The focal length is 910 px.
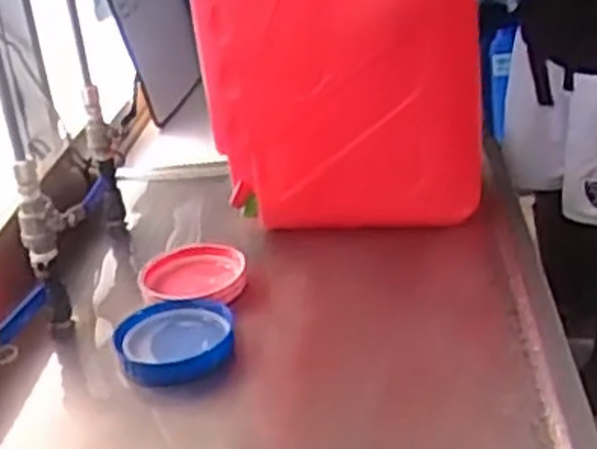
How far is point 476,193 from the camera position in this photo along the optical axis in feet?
3.67

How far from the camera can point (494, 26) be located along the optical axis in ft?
8.76

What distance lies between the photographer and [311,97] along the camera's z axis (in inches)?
40.39

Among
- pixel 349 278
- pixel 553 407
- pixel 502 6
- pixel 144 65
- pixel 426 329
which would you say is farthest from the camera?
pixel 502 6

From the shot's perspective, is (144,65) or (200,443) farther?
(144,65)

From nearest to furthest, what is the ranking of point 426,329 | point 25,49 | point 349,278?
point 426,329
point 349,278
point 25,49

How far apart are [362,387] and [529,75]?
3.704ft

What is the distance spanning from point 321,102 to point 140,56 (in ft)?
2.26

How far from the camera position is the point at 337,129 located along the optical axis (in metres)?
1.04

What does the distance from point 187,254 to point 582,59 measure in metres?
1.10

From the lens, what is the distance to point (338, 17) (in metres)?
0.97

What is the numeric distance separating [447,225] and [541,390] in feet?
1.10

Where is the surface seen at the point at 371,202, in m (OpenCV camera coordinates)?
(0.088, -0.027, 1.094)

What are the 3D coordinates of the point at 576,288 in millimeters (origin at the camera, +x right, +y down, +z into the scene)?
(586, 135, 1944)

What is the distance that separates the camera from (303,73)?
1.01 m

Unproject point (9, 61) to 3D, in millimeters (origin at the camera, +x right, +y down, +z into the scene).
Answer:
(-391, -221, 1222)

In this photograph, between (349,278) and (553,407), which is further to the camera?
(349,278)

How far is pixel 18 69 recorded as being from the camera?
4.036ft

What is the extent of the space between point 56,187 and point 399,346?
579 millimetres

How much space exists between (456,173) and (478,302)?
0.19 m

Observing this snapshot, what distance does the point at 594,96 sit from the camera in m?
1.72

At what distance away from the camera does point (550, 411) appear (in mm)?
798

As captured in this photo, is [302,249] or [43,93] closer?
[302,249]
